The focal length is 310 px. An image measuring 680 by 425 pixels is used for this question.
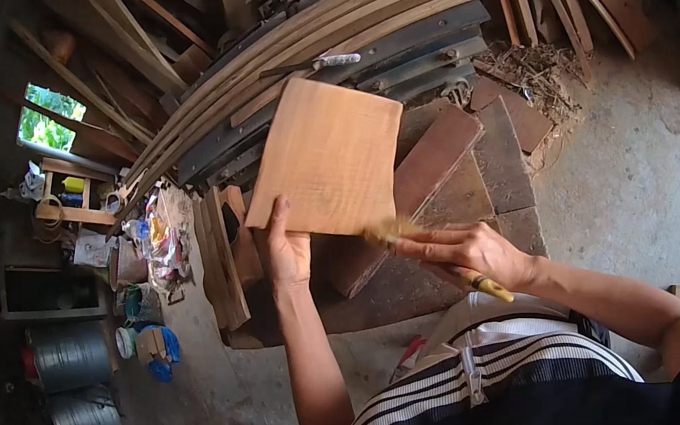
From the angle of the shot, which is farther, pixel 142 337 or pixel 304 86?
pixel 142 337

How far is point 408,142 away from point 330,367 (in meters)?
0.382

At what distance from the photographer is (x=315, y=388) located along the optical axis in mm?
338

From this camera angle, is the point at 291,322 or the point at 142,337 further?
the point at 142,337

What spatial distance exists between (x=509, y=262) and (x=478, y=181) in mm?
194

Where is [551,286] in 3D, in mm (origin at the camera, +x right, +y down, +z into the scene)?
(231, 81, 281)

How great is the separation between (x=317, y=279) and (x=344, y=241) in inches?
3.81

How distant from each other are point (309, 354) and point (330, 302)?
0.203 metres

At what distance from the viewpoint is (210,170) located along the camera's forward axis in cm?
95.5

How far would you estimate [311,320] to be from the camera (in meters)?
0.395

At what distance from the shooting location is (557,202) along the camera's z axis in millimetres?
1055

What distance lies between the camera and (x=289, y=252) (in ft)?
1.265

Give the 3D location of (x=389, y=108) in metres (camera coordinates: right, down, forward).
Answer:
(0.065, -0.145, 0.415)

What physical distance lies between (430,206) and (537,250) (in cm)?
19.1

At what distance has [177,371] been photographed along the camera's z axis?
218.5 centimetres

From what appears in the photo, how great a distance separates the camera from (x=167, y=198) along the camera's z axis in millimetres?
2453

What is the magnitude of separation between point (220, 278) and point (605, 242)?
1.364m

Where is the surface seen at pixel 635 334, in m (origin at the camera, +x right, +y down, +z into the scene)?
(0.318, 0.134, 0.208)

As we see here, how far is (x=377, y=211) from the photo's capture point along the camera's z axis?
0.447m

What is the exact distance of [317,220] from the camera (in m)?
0.416
